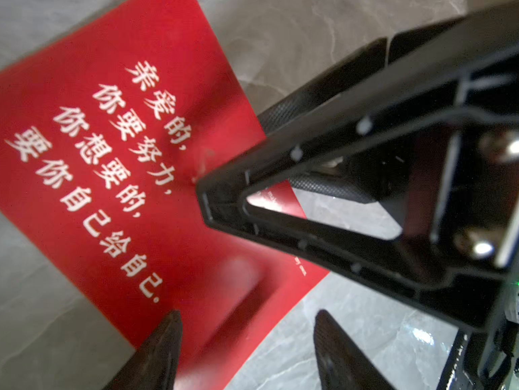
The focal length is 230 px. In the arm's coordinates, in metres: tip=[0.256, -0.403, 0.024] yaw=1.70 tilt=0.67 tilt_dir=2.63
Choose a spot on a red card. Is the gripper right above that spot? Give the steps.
Red card: at (87, 138)
Spot straight below the gripper: (232, 310)
Gap right in the image: about -0.059 m
Gap up in the image: about 0.070 m
Image right, in the arm's axes = (cos(yaw), sin(yaw)) = (cos(1.70), sin(1.70)) = (-0.129, 0.992)
Image up, in the arm's axes = (-sin(yaw), cos(yaw)) = (-0.992, -0.129)
Move = gap right * image right + gap up * image up = -0.059 * (-0.129, 0.992) + 0.070 * (-0.992, -0.129) = (-0.062, -0.068) m
Goal = tip + move = (0.256, -0.403) + (-0.062, -0.068) = (0.194, -0.471) m
Distance to move = sqrt((-0.062)^2 + (-0.068)^2) = 0.092 m
Lined up (within 0.02 m)? 0.092 >= 0.02, so no
